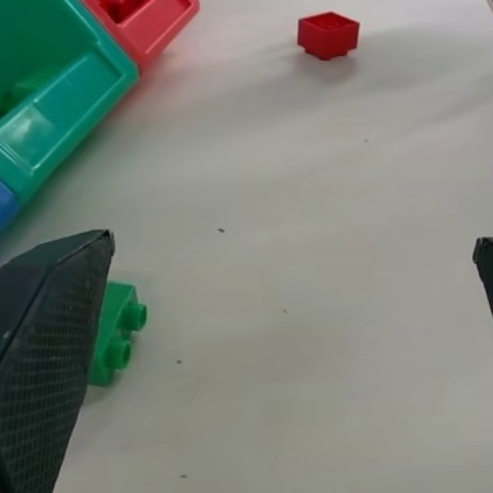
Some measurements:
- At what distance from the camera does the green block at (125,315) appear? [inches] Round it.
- It's about 7 in away.
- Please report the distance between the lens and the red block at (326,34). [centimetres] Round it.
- 36 cm from the camera.
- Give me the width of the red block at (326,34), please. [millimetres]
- Close to 40 mm.
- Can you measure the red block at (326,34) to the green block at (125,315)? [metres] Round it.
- approx 0.26 m
